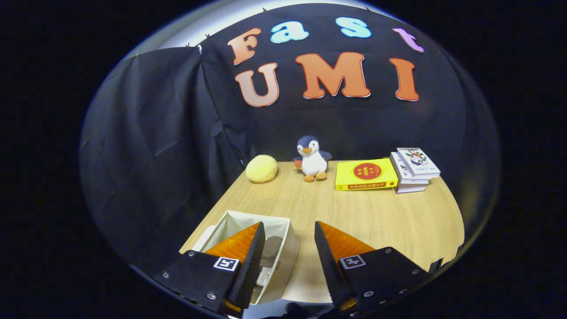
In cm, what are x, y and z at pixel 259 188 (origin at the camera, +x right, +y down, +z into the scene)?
(-14.4, 12.9, 70.2)

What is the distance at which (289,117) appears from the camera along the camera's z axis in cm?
84.4

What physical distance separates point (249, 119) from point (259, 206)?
71.2 centimetres

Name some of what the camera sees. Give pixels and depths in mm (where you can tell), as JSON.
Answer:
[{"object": "open storage box", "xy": [290, 241], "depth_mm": 289}, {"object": "shoe", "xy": [270, 250]}]

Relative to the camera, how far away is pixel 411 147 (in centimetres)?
61.4

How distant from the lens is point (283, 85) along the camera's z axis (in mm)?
728

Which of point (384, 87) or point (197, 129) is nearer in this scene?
point (384, 87)

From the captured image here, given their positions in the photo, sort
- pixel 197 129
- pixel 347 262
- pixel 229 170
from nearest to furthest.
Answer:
1. pixel 347 262
2. pixel 197 129
3. pixel 229 170

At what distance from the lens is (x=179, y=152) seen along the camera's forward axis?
76.1 cm

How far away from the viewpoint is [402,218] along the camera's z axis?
354 mm

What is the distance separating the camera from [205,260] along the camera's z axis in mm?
61

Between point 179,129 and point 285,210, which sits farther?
point 179,129

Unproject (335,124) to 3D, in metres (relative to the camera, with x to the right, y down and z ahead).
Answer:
(0.266, -0.263, 0.754)

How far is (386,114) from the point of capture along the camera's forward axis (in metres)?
0.597

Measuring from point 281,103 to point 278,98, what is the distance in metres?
0.039

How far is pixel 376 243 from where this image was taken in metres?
0.321

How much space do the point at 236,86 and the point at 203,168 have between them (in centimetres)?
72.9

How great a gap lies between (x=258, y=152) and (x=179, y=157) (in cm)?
60.5
